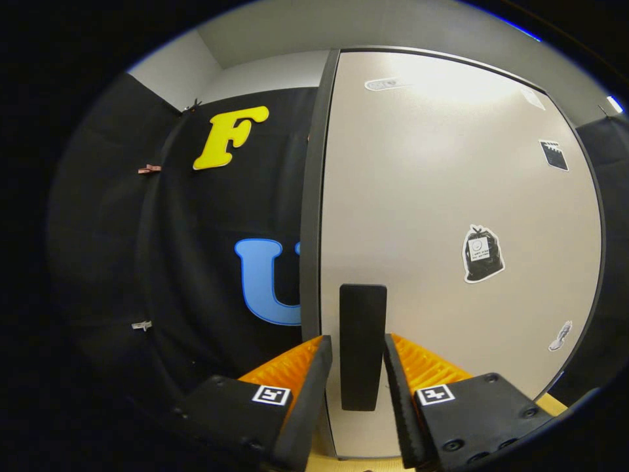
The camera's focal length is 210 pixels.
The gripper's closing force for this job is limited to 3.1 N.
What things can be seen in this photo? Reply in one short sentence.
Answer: The photo shows a pale door with a dark handle and several stickers, a black cloth with yellow and blue letters, some clips, and two gripper fingers.
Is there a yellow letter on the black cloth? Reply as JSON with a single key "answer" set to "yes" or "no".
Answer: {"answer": "yes"}
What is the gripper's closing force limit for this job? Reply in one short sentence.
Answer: The closing force limit is 3.1 N.
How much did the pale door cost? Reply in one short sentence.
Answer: I can't tell the door's price from a photo.
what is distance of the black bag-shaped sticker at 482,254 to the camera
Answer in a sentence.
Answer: That's 0.139 m.
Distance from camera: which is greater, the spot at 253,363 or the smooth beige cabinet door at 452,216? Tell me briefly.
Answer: Probably the spot at 253,363.
